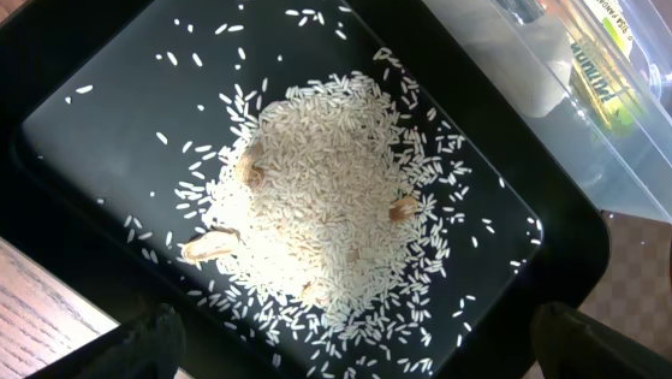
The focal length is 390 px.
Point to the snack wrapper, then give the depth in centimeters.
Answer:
(599,52), 13.2 centimeters

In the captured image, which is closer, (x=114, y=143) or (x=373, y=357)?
(x=114, y=143)

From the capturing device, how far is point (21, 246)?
0.501 ft

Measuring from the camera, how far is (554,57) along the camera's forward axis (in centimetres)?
15.3

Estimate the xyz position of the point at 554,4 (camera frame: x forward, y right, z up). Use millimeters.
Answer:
(133, 78, 66)

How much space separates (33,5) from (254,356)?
0.18 meters

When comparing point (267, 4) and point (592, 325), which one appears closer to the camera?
point (592, 325)

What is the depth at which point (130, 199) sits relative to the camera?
0.629 ft

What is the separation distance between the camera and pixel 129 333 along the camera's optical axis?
82mm

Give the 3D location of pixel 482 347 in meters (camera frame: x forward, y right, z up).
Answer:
(0.226, 0.087, -0.093)

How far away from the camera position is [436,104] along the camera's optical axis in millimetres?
218

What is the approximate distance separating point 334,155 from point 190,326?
0.11 m

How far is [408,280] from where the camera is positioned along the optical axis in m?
0.22

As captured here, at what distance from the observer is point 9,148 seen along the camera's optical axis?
0.18m

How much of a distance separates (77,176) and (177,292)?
72mm

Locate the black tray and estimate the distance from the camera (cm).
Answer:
(87, 101), 18.5 cm

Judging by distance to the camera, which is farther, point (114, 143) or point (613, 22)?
point (613, 22)

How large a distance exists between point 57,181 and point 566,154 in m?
0.25

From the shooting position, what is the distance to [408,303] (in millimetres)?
224
